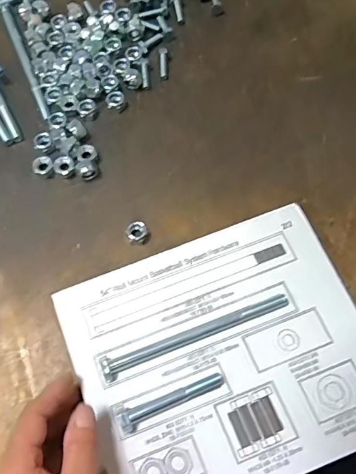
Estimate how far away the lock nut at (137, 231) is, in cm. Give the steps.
Edges: (125, 232), (150, 232)
True span ≈ 2.2 cm
Apparent span = 150 - 125 = 25 px
Focal length ≈ 440 px
Distance from the camera = focal length * true span / apparent span = 440 * 2.2 / 25 = 38.7 cm
